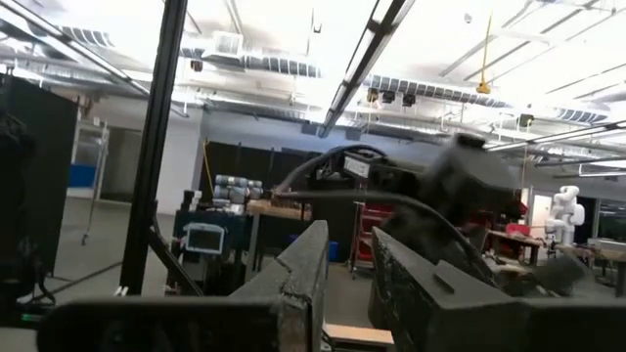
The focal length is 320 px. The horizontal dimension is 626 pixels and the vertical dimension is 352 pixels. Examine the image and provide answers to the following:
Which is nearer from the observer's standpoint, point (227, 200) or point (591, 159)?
point (227, 200)

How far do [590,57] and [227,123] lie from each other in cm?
461.8

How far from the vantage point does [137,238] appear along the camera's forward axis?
651mm

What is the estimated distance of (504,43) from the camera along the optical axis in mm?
3351

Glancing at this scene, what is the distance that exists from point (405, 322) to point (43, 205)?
367.8 cm

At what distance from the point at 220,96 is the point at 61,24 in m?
1.928

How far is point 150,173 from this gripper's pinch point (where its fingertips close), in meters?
0.661

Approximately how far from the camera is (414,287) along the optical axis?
68mm

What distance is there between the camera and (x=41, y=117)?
2.722 m

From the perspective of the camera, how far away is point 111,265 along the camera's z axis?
3.284 m

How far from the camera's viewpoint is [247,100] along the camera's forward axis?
15.473 ft

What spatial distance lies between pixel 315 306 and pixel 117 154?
5.396 meters

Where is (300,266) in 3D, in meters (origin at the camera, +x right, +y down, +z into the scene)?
(-0.003, 0.020, 0.071)

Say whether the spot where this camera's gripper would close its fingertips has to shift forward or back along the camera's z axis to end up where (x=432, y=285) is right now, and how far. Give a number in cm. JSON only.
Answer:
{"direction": "back", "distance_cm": 4.6}

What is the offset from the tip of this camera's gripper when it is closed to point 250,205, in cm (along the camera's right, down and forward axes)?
(-54.5, 22.2, 253.2)

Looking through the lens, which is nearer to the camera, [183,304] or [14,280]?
[183,304]

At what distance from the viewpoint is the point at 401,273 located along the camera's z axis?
75 millimetres

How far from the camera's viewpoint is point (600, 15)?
2.867 meters

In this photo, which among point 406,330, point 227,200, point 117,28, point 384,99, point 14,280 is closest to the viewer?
point 406,330

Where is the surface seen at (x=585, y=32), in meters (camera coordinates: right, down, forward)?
(2.661, -1.419, 3.061)

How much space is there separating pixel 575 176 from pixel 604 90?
159.8 centimetres

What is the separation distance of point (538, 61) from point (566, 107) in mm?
899

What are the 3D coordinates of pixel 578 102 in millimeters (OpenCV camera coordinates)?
(3359, -954, 3958)

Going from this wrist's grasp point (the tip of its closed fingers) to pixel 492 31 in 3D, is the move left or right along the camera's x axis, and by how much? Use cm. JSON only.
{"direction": "right", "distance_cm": 179.3}

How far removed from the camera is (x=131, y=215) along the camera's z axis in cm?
65.4

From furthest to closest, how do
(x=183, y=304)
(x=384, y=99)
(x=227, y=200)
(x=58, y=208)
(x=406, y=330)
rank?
(x=384, y=99) > (x=58, y=208) > (x=227, y=200) > (x=406, y=330) > (x=183, y=304)
